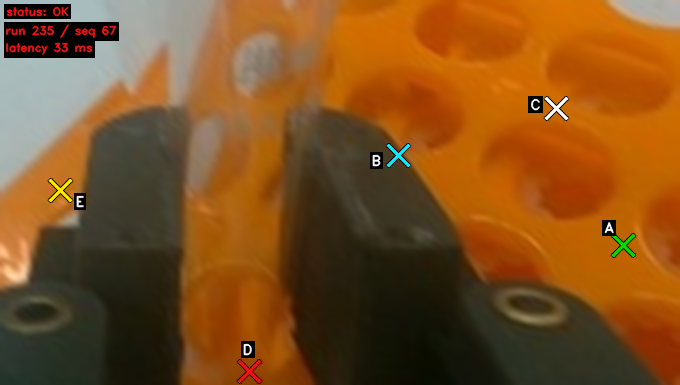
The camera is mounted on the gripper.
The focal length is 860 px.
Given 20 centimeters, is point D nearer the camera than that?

yes

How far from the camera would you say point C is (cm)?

Estimated at 13.4 centimeters.

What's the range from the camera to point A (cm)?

The camera is 11.9 centimeters from point A.

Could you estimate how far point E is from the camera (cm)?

About 12.1 centimeters from the camera.

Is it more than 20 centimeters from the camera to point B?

no

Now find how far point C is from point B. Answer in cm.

approx 4.8 centimeters

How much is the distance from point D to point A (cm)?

It comes to 5.2 centimeters.

